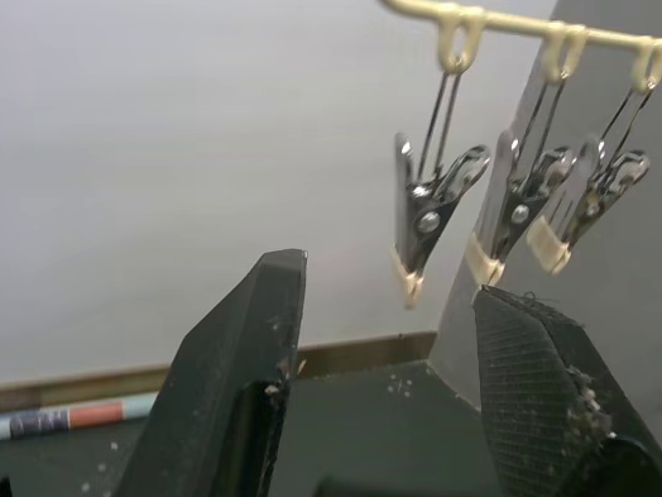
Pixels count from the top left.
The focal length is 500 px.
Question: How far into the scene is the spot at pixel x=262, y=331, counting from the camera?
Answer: 7 cm.

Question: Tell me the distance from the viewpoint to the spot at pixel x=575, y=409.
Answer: 6 cm.

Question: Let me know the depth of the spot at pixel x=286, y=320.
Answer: 7 cm.

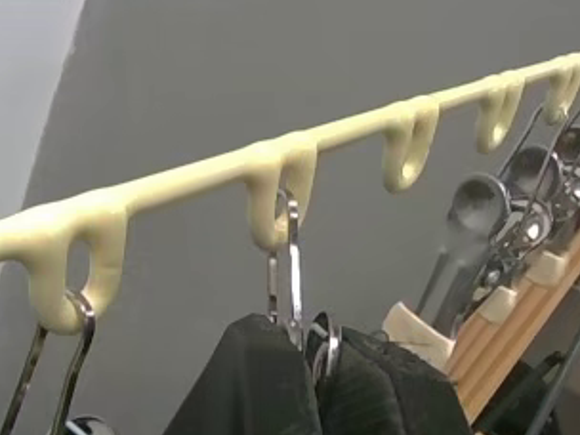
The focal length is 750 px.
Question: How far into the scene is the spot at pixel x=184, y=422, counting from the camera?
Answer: 7 cm.

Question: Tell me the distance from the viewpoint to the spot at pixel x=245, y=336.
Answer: 9 cm.

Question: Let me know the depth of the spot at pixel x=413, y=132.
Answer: 14 cm.

